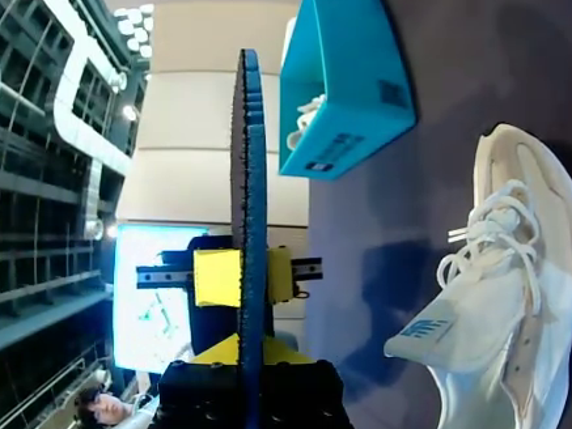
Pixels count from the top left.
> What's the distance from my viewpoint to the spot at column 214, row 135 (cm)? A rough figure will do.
approximately 217 cm
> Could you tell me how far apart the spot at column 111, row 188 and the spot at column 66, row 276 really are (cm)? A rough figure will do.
approximately 250 cm
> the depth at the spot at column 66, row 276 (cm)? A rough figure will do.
approximately 480 cm
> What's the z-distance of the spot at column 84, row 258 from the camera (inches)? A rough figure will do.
approximately 214 in
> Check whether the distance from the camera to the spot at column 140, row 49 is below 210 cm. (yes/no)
no
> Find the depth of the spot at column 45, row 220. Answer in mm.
approximately 4016 mm
